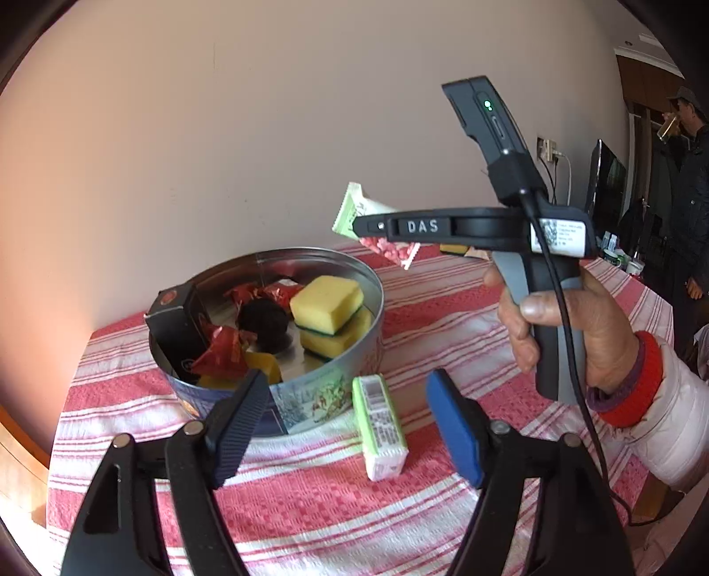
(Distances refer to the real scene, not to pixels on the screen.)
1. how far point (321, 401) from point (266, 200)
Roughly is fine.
33 cm.
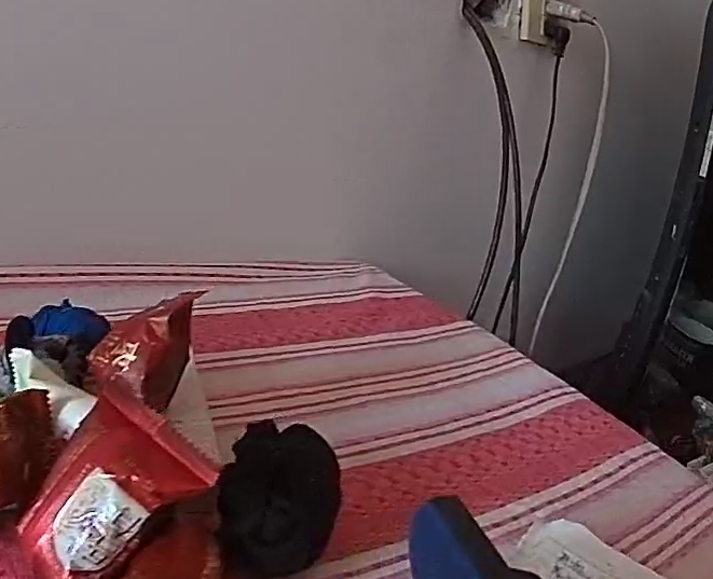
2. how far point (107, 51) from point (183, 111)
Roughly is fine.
7 cm.
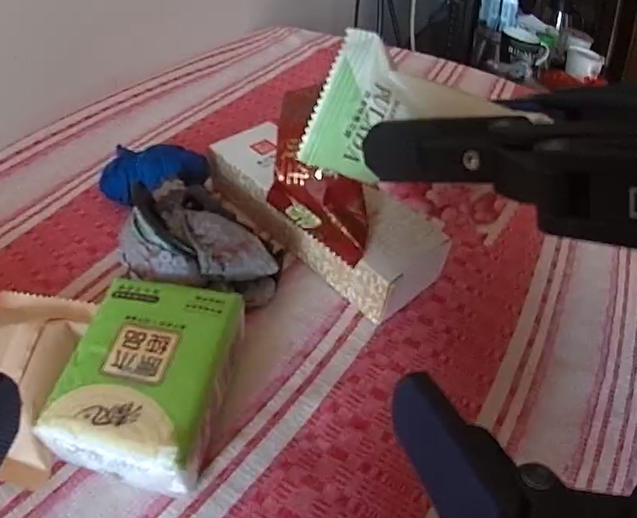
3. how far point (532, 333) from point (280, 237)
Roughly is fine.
12 cm.
